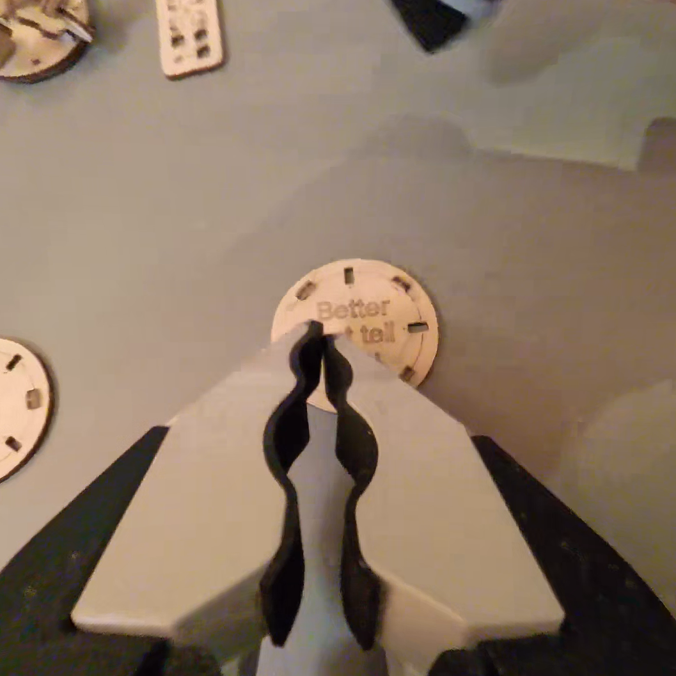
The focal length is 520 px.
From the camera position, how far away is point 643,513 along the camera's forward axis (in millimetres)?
139

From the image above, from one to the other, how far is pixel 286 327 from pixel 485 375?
6.5 cm

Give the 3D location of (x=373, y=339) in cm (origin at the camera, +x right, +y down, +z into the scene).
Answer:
(1.2, 0.2, 16.6)

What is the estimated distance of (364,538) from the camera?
0.240 feet

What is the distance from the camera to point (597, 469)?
0.144 meters

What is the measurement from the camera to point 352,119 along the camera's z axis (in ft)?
0.660

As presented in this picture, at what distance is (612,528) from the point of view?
0.452 ft

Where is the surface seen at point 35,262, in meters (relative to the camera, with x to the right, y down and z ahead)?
(-0.111, -0.026, 0.193)

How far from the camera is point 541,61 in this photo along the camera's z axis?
20.1cm

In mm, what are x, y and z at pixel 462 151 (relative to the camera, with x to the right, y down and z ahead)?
(44, -64, 190)

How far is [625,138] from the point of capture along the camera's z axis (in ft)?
0.606

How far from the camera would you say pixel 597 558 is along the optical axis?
7.0cm

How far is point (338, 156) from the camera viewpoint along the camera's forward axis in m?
0.196
